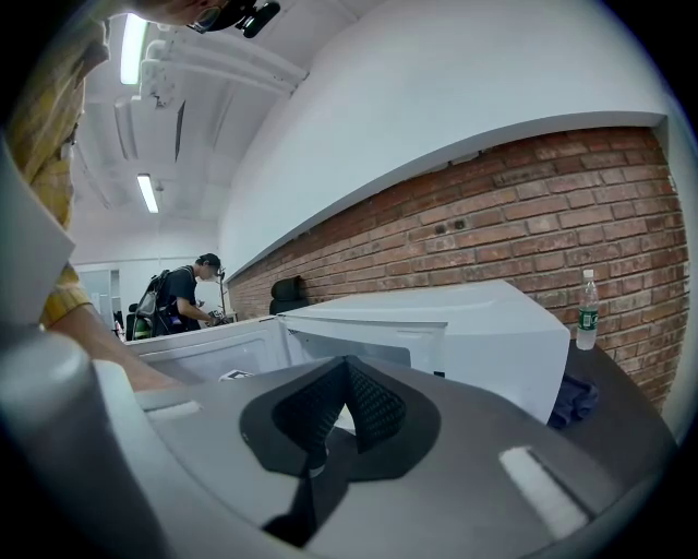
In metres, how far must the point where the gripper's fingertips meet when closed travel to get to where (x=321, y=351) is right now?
0.344

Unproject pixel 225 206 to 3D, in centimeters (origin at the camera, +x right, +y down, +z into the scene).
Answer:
(-251.5, -141.4, 273.7)

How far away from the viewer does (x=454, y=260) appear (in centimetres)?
53.3

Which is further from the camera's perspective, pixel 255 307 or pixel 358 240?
pixel 255 307

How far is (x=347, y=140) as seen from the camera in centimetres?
63.8

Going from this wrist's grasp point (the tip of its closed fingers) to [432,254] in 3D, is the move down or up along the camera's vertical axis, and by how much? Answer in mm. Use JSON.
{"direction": "up", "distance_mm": 135}

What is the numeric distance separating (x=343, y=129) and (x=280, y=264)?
1.129 metres

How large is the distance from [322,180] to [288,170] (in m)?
0.430

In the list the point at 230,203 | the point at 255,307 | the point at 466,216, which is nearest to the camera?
the point at 466,216

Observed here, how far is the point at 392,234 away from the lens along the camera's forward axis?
0.687 meters

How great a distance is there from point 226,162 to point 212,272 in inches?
78.89

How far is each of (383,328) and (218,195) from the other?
404.2 cm

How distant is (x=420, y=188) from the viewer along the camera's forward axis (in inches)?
22.91

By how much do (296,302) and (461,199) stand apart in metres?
1.045

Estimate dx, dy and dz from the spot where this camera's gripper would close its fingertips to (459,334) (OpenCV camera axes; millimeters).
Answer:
(99, -5, 12)

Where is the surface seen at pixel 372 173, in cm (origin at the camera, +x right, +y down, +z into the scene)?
(9.0, -40.1, 57.5)

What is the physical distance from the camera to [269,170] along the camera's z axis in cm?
119.7

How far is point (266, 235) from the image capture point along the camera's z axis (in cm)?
126.0

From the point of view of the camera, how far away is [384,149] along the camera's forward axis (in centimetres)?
52.7

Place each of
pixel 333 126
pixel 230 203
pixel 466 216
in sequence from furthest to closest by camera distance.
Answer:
pixel 230 203, pixel 333 126, pixel 466 216

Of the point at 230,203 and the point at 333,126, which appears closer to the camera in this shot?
the point at 333,126

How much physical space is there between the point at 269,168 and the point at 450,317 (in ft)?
5.376

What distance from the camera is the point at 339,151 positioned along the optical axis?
67.3cm

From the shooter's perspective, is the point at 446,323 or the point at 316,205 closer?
the point at 446,323

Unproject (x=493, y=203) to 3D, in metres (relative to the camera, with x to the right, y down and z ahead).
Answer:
(0.484, -0.245, 0.422)

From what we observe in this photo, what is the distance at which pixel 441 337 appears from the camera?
145 millimetres

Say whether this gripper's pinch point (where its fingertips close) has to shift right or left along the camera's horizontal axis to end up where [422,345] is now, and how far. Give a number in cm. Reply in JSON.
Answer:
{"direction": "right", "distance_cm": 8.4}
